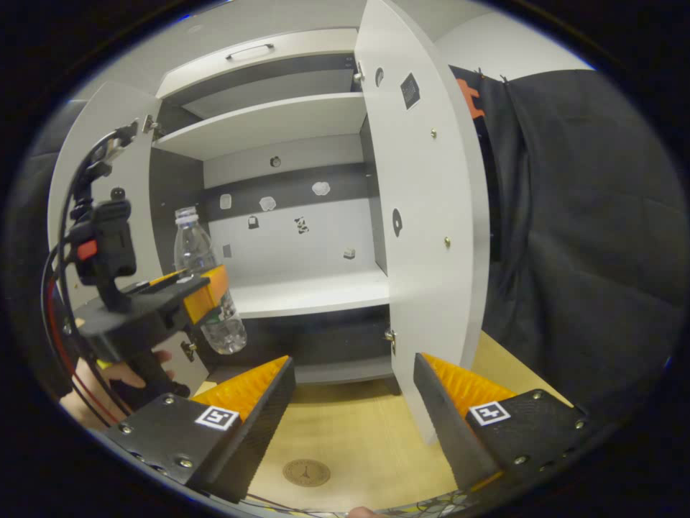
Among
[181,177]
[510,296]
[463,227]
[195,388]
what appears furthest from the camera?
[510,296]

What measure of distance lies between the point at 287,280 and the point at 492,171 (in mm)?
872

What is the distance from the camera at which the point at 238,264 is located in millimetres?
644

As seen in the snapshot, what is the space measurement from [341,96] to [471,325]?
1.635 ft

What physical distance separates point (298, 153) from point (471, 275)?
62.7 cm

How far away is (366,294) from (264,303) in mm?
202

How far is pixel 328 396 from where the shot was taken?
53.4cm

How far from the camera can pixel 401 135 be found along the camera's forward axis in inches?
8.75

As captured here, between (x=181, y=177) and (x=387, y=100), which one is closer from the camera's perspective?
(x=387, y=100)

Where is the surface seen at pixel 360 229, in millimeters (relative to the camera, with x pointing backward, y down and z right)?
(-666, -97, 45)

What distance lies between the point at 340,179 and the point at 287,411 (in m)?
0.758

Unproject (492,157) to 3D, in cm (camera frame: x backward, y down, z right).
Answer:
(-69.2, -47.0, 58.7)

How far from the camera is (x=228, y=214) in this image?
0.610 meters

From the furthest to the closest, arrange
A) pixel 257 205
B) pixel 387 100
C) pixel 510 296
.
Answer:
1. pixel 510 296
2. pixel 257 205
3. pixel 387 100

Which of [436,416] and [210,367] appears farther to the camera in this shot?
[210,367]

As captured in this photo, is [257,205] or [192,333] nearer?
[192,333]

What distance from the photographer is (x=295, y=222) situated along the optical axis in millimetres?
642

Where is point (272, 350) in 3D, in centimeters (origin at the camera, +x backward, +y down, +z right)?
(-57.2, 28.7, -20.6)

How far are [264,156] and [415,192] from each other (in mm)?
549

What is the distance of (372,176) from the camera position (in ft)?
1.668

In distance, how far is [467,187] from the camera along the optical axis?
129 mm

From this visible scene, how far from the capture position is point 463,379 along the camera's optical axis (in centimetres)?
9.6

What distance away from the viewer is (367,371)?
0.464 m
